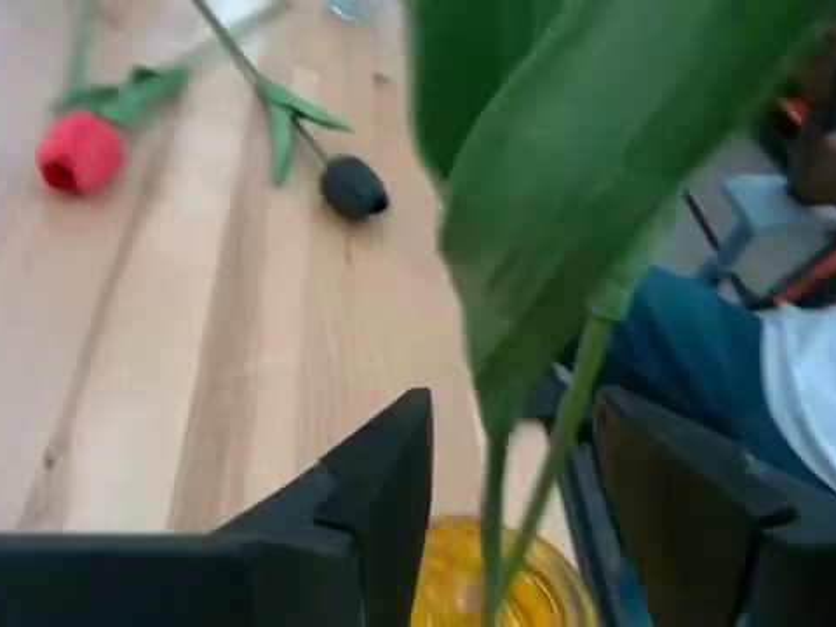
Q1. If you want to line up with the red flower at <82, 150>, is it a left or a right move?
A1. For the red flower at <82, 150>, it's left.

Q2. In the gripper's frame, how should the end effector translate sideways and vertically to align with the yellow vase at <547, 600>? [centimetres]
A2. Go 1.6 centimetres right and 7.7 centimetres down.

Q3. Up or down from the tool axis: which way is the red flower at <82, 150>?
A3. Move up.

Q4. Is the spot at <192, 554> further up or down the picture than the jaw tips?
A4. The spot at <192, 554> is further down in the picture.

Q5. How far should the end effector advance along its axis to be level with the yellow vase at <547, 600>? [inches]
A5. Looks like 1.2 inches.

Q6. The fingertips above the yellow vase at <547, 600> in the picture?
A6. Yes.

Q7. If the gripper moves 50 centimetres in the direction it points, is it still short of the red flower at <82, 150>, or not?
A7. No

